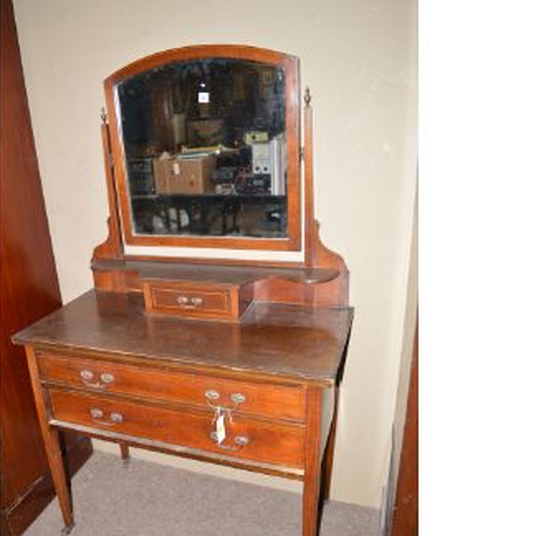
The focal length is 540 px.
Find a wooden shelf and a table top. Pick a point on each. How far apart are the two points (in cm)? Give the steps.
Wooden shelf: at (214, 270), depth: about 181.9 cm
Table top: at (202, 339), depth: about 161.1 cm
Difference in the image plane: about 22.5 cm
Depth difference = 181.9 - 161.1 = 20.8 cm
Total distance = sqrt(difference in the image plane^2 + depth difference^2) = sqrt(22.5^2 + 20.8^2) = 30.6 cm
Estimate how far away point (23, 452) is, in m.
2.054
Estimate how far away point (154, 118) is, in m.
1.774
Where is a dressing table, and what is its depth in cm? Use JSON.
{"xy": [212, 303], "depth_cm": 172.5}
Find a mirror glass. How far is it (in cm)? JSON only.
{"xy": [205, 149], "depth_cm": 174.5}
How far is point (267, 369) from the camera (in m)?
1.433
